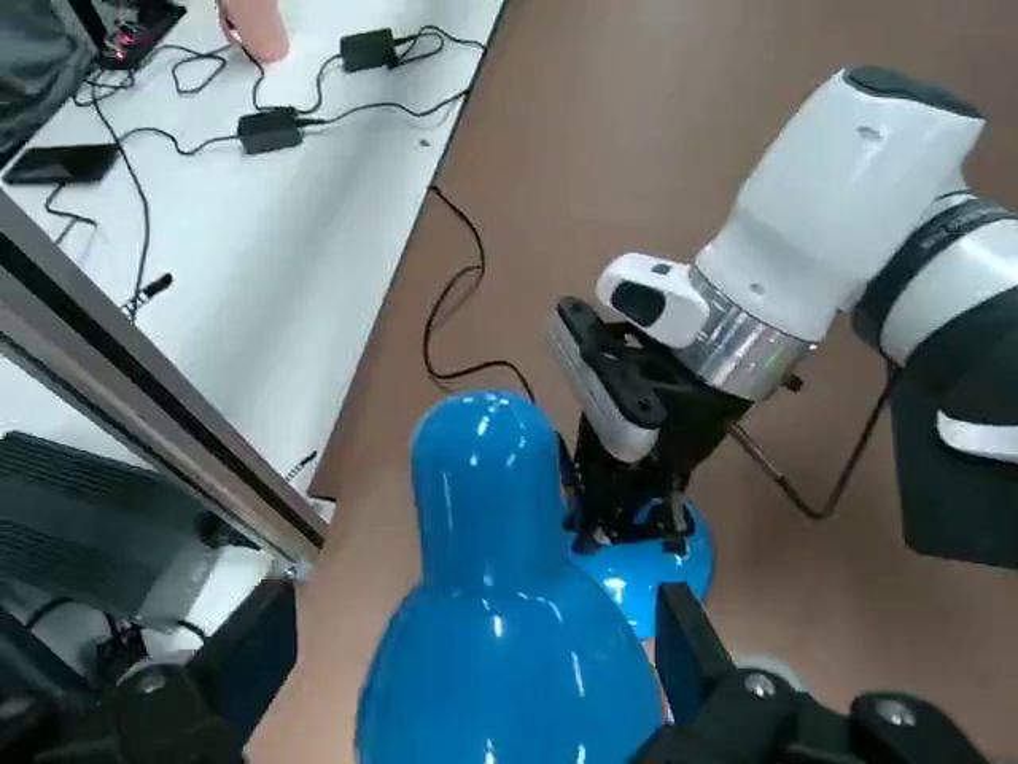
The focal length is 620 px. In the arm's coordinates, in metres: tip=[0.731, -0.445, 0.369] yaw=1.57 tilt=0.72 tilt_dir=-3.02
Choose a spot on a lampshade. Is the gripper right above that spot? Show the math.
Lampshade: at (509, 651)
Going straight down, the gripper lands at: (497, 620)
Gap right in the image ≈ 0.004 m
Gap up in the image ≈ -0.009 m
Image right, in the arm's axes = (cos(yaw), sin(yaw)) = (cos(1.57), sin(1.57)) = (0.001, 1.000)
Image up, in the arm's axes = (-sin(yaw), cos(yaw)) = (-1.000, 0.001)
Move = gap right · image right + gap up · image up = 0.004 · (0.001, 1.000) + (-0.009) · (-1.000, 0.001) = (0.009, 0.004) m
New position = tip + move = (0.731, -0.445) + (0.009, 0.004) = (0.740, -0.441) m
Length of the move = √(0.009² + 0.004²) = 0.010 m
Lined up (within 0.02 m)? 0.010 < 0.02, so yes
